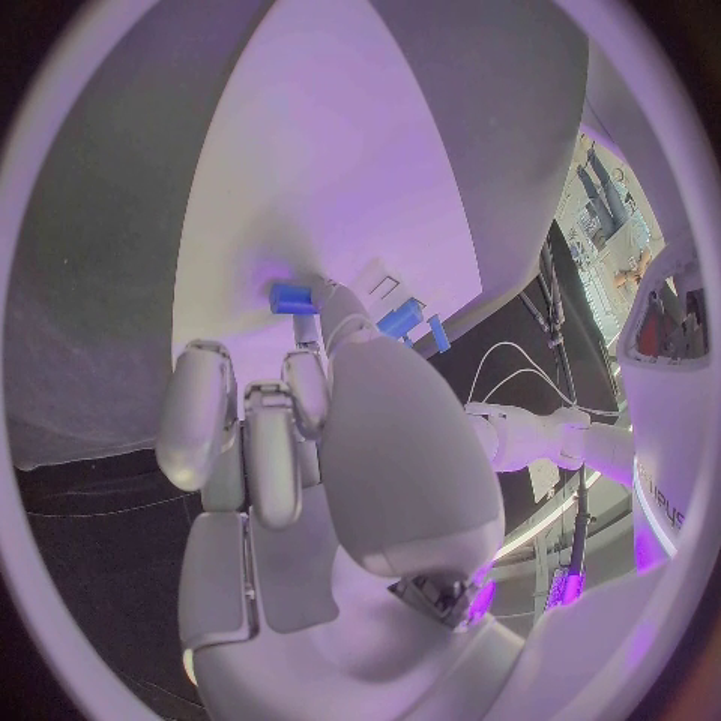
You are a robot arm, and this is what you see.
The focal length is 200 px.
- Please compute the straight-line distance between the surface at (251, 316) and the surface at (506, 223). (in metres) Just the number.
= 0.235
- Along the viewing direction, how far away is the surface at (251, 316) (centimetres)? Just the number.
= 12.1
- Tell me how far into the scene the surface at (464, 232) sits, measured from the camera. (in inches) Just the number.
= 5.4
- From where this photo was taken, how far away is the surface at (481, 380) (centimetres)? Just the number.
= 63.4
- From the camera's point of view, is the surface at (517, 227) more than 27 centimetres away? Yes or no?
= No.
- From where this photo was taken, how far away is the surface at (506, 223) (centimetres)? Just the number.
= 14.7
